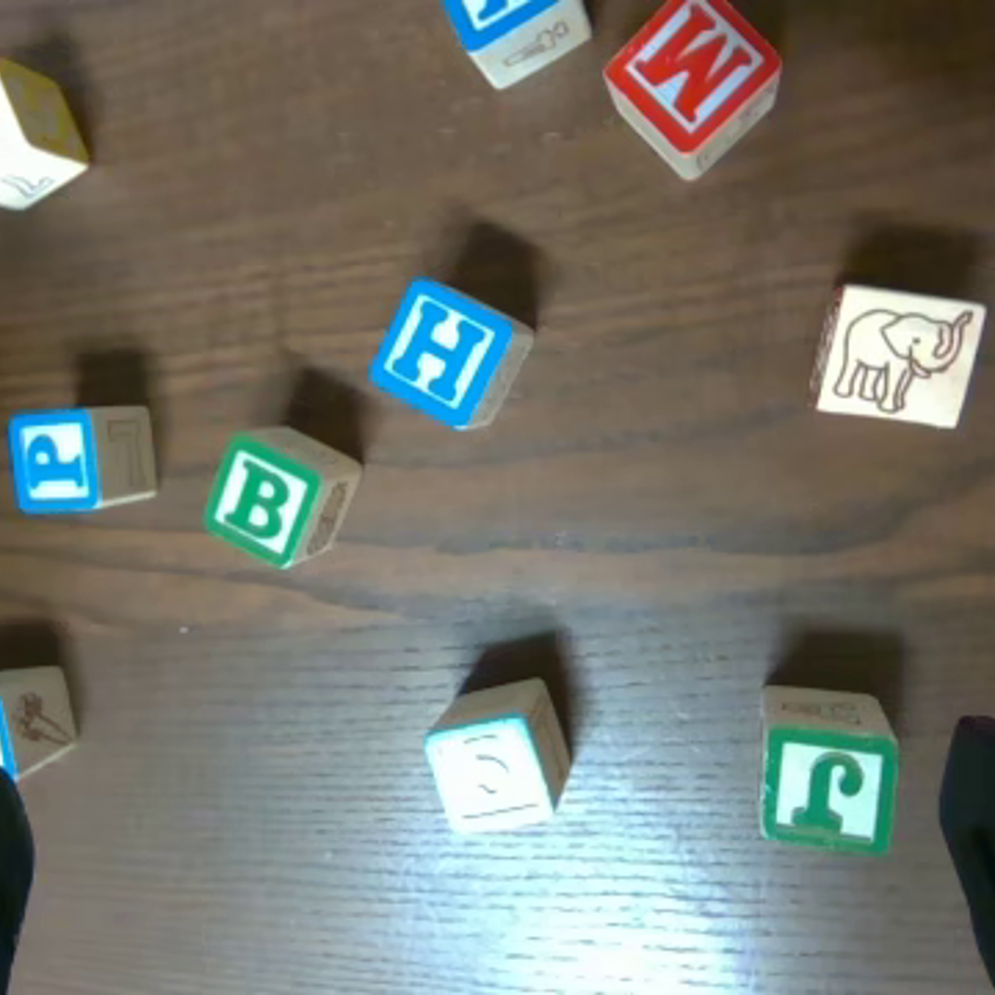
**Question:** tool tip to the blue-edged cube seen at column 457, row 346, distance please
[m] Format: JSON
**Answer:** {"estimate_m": 0.153}

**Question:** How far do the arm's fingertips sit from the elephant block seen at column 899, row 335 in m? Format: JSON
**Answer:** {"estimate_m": 0.162}

